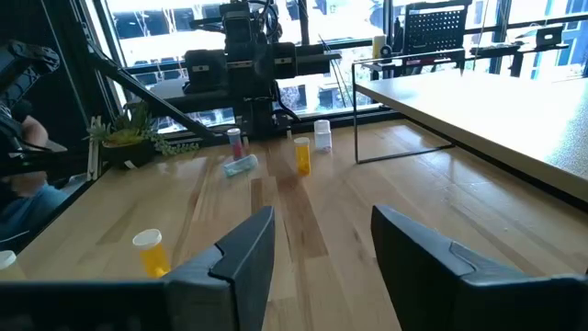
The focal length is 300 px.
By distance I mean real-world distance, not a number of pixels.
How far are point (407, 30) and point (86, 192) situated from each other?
2.575 m

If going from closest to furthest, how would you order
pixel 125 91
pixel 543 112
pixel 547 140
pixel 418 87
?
pixel 547 140
pixel 543 112
pixel 418 87
pixel 125 91

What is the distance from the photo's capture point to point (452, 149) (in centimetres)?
56.7

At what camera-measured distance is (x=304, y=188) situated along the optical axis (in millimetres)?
485

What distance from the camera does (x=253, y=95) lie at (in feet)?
2.301

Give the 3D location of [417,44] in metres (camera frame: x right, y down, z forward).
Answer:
(0.994, -1.024, 2.501)

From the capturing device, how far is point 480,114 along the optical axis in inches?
11.22

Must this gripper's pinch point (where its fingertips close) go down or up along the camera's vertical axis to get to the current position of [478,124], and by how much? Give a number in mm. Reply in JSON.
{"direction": "up", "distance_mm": 55}

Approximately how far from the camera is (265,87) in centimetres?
69.0

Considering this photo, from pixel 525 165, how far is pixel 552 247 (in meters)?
0.188

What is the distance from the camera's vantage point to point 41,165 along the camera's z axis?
27.21 inches

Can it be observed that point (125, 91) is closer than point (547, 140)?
No

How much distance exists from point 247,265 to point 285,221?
0.343 metres

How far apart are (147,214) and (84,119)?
0.381 meters

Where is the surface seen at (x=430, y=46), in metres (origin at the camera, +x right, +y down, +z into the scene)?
(1.110, -1.016, 2.516)

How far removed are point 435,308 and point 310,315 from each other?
0.226 metres

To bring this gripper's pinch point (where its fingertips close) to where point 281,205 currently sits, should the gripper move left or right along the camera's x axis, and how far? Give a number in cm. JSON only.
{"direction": "left", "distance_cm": 3.8}

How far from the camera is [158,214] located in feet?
1.484

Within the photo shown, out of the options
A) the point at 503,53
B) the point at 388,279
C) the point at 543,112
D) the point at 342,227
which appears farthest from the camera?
the point at 503,53

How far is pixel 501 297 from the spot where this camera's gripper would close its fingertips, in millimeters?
65

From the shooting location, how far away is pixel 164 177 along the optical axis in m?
0.576

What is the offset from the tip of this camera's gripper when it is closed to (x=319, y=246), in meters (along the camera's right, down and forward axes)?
(0.012, 0.077, 0.242)

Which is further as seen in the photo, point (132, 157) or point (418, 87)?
point (132, 157)

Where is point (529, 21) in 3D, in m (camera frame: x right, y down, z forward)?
(2.715, -1.704, 3.480)

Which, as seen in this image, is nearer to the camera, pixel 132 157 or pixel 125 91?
pixel 132 157

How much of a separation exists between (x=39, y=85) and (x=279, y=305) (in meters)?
0.868

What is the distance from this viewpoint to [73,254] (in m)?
0.382
